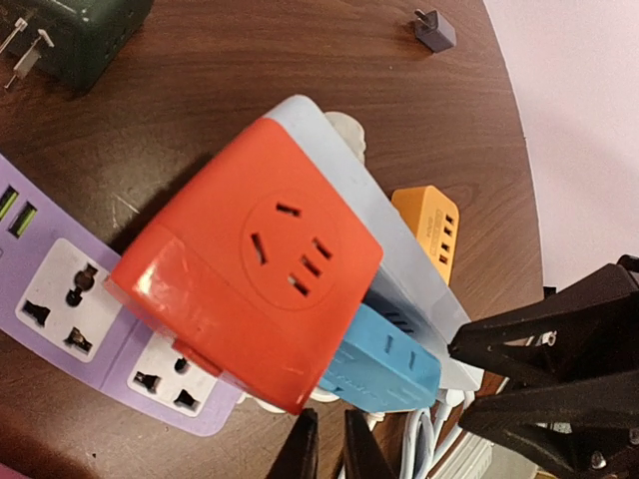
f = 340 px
Would an arrow drawn from the gripper pointing toward the purple power strip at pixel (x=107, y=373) aim to the left or right?
Left.
Seen from the camera, which direction should I sweep my arm to get from the blue adapter at pixel (x=380, y=371) over to the purple power strip: left or right?
Left.
If the camera photo were rotated 180 degrees, which side of the red adapter at pixel (x=254, y=268) would the blue adapter at pixel (x=380, y=371) appear on: right or left?
Left.
A curtain is raised over the photo from its bottom edge. Which of the red adapter at pixel (x=254, y=268) or the purple power strip gets covered first?
The purple power strip.
